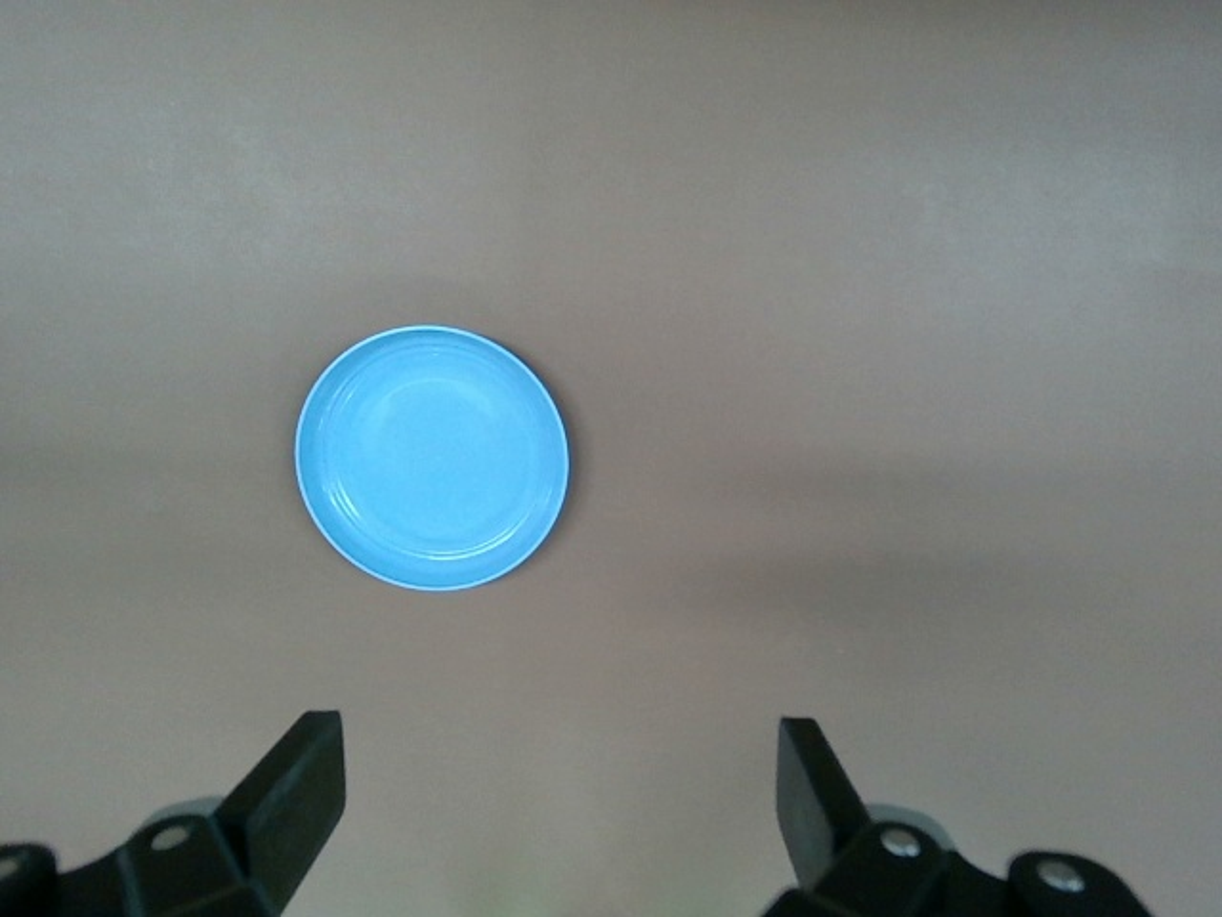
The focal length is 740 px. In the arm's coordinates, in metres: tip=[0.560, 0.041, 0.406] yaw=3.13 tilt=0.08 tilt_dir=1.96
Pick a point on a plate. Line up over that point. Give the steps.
Plate: at (430, 434)
Spot straight below the gripper: (578, 438)
Error right in the picture ≈ -0.110 m
Error up in the picture ≈ 0.006 m
Picture right, in the arm's axes = (cos(yaw), sin(yaw)) = (cos(3.13), sin(3.13)) = (-1.000, 0.012)
Picture up, in the arm's axes = (-sin(yaw), cos(yaw)) = (-0.012, -1.000)
Move = error right × picture right + error up × picture up = -0.110 × (-1.000, 0.012) + 0.006 × (-0.012, -1.000) = (0.110, -0.007) m
Target = tip + move = (0.560, 0.041) + (0.110, -0.007) = (0.670, 0.034) m
Distance to move = √(0.110² + (-0.007)²) = 0.110 m
Lined up before the move (within 0.02 m)? 0.110 ≥ 0.02, so no
